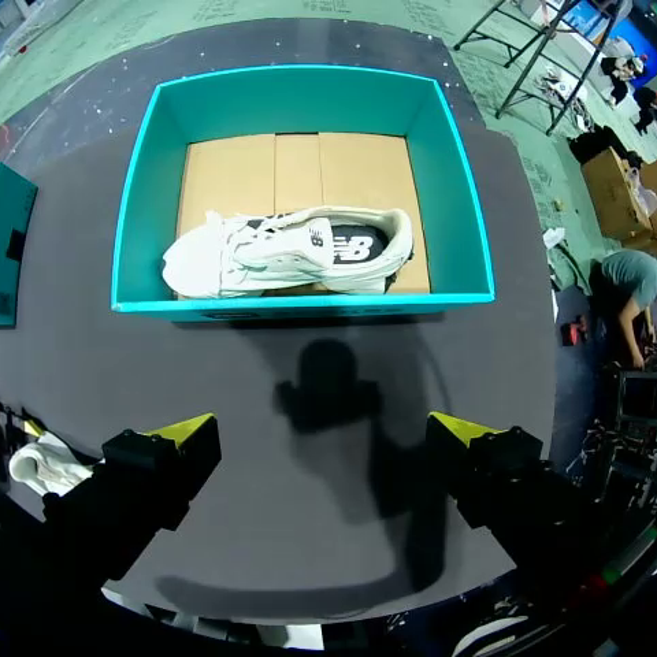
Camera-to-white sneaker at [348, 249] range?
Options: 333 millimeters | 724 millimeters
333 millimeters

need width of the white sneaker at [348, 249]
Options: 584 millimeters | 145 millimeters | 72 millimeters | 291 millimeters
72 millimeters

